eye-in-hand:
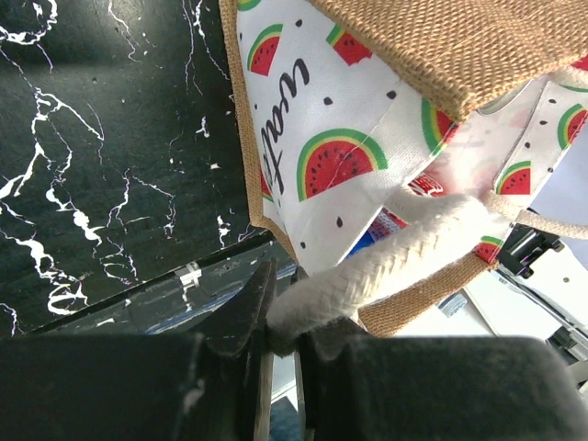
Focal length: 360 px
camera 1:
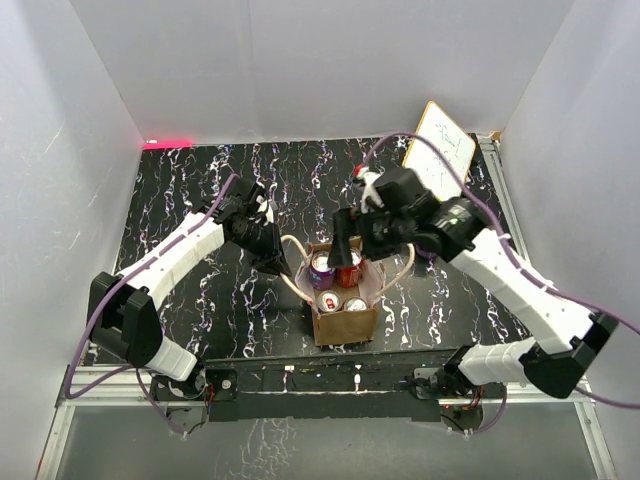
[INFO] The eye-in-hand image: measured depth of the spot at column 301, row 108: 16 centimetres
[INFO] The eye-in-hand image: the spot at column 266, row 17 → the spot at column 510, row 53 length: 11 centimetres
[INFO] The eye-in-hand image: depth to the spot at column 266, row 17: 17 centimetres
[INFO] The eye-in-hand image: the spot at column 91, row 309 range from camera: 30 centimetres
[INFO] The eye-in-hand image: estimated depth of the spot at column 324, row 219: 15 centimetres
